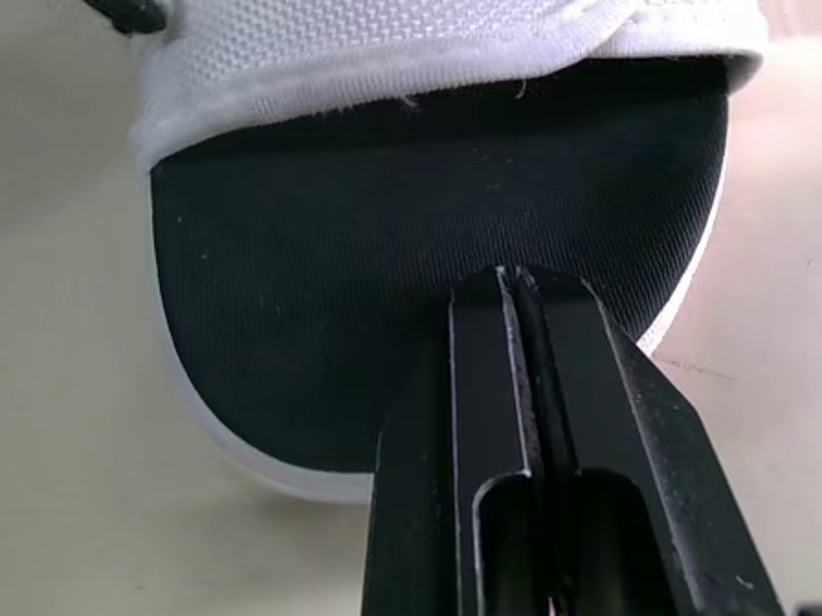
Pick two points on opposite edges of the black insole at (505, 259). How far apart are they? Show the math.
Actual size ≈ 7.9 cm
Edges: (170, 329), (707, 217)
Apparent size = sqrt((707 - 170)^2 + (329 - 217)^2) = 549 px
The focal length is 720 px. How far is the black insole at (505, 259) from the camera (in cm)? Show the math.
Depth = focal length * actual size / apparent size = 720 * 7.9 / 549 = 10.4 cm
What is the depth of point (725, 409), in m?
0.111
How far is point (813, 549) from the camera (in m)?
0.103
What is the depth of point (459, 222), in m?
0.106
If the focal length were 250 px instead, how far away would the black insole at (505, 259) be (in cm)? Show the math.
Depth = focal length * actual size / apparent size = 250 * 7.9 / 549 = 3.6 cm
